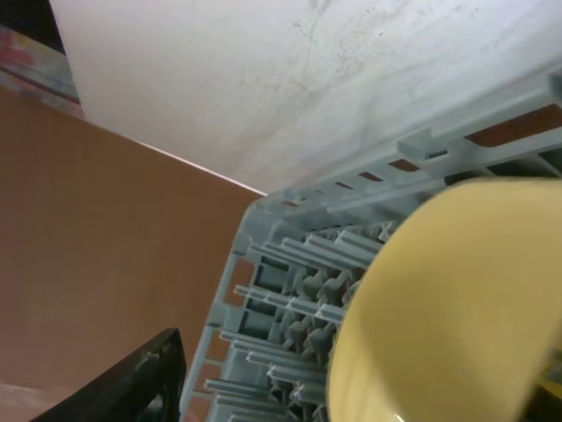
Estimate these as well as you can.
[INFO] estimated depth of the point at 95,363: 62.8 centimeters.
[INFO] camera-to-point at 516,129 distance: 18.1 centimeters.
[INFO] depth at the point at 176,201: 70.4 centimeters.
[INFO] sensor-to-point at 370,129 distance: 39.0 centimeters.
